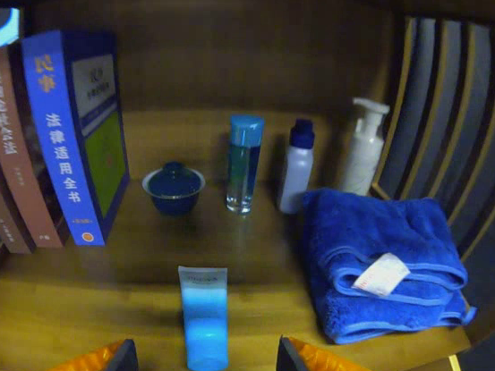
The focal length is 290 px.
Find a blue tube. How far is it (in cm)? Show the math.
Position in the image: (204, 318)
Opposite edges: (183, 320), (228, 319)
Apparent size = sqrt((228 - 183)^2 + (320 - 319)^2) = 45 px
Real size ≈ 3.6 cm
Depth = focal length * real size / apparent size = 290 * 3.6 / 45 = 23.2 cm
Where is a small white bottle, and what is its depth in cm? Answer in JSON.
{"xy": [296, 167], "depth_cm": 33.1}
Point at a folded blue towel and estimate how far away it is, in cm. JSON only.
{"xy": [382, 263], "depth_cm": 20.8}
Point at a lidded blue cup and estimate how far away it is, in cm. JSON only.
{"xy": [174, 188], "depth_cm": 33.5}
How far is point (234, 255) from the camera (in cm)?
31.9
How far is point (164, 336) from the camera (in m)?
0.231
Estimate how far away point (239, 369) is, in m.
0.207
